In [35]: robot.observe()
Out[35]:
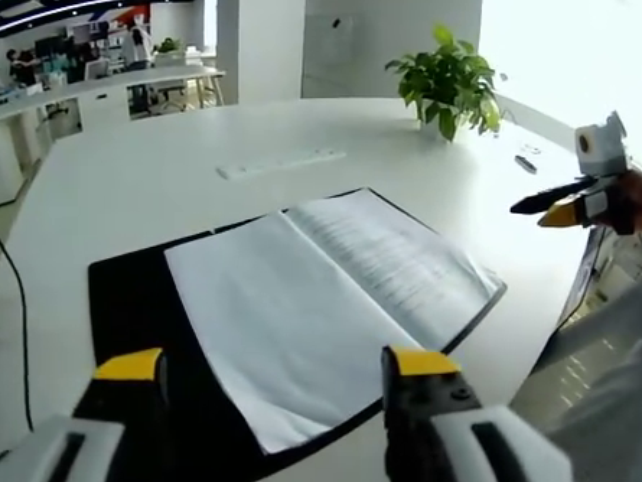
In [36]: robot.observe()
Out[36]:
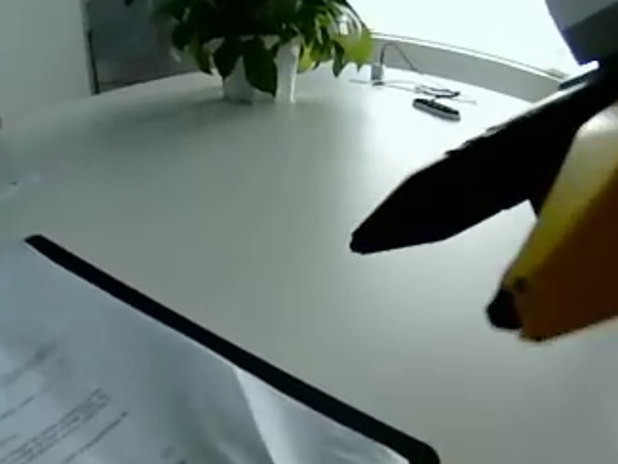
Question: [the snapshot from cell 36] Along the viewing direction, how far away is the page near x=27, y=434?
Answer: around 11.3 cm

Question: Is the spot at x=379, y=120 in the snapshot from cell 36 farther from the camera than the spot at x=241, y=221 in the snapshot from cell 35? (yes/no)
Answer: yes

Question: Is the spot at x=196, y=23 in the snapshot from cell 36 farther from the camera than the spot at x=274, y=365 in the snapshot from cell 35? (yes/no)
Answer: yes

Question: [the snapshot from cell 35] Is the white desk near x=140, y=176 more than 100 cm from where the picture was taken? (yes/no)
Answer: no

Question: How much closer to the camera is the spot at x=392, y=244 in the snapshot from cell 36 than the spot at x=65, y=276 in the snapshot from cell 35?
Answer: 16.0 cm

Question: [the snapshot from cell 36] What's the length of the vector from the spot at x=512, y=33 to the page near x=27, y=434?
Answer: around 238.2 cm

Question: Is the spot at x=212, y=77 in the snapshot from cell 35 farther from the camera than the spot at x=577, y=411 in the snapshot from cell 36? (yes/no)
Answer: yes

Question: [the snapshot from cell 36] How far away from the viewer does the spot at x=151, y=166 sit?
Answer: around 39.9 cm

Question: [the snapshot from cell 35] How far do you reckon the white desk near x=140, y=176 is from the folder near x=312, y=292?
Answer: around 44.3 cm

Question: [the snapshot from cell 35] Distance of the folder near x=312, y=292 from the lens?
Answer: around 34.0 cm

